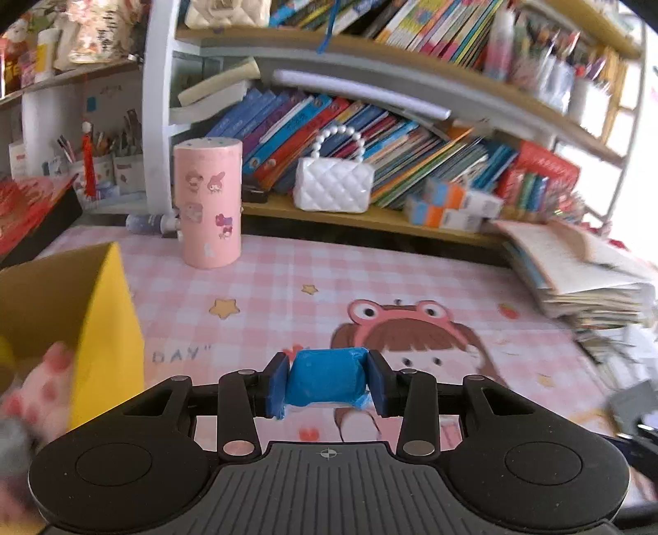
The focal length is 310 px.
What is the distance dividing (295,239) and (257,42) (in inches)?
13.72

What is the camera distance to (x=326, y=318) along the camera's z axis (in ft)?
1.148

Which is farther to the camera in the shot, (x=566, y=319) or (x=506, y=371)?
(x=566, y=319)

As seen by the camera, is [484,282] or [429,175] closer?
[484,282]

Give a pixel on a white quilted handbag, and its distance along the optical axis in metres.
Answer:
[334, 189], 0.473 metres

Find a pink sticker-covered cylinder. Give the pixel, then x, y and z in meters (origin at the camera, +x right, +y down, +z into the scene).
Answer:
(207, 203), at (-0.147, -0.096, 0.338)

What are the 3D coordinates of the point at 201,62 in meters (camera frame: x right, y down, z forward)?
(-0.287, -0.493, 0.507)

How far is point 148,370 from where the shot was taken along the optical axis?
24.7 cm

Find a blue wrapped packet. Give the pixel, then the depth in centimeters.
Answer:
[324,383], 12.5 centimeters

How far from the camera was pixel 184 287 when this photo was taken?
0.350 m

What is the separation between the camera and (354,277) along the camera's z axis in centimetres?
42.9

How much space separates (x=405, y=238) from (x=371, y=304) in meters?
0.212

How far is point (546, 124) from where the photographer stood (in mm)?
470

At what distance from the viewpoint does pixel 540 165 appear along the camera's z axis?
0.531m

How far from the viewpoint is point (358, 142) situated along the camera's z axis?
1.516 feet

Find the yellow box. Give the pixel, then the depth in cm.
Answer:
[107,338], 15.8 cm

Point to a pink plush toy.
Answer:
(37, 398)

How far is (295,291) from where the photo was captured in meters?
0.382

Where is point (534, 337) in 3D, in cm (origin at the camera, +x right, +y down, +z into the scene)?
(29.8, 7.8, 37.4)

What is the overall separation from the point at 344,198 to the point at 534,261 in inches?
12.43

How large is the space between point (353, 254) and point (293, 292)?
14.0 cm

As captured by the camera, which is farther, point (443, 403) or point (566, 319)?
point (566, 319)
